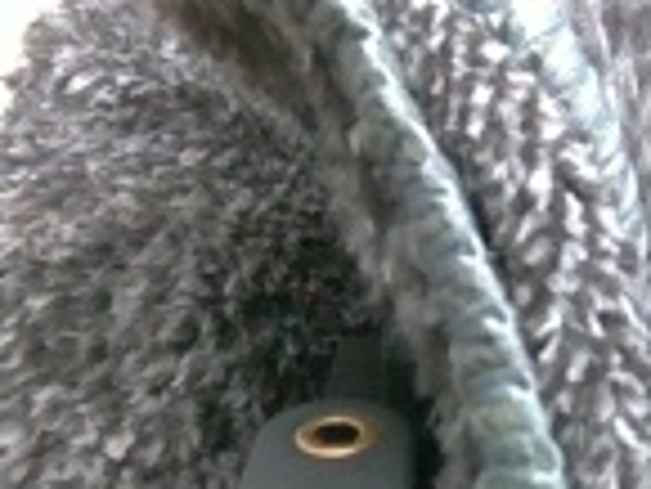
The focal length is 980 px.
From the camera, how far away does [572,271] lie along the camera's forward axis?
0.077m

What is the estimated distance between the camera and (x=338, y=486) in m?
0.071

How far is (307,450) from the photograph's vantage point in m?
0.076

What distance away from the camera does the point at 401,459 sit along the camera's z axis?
0.240 ft

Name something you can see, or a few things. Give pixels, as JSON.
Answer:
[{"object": "folded grey knitted cloth", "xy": [473, 217]}]

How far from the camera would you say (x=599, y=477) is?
72mm
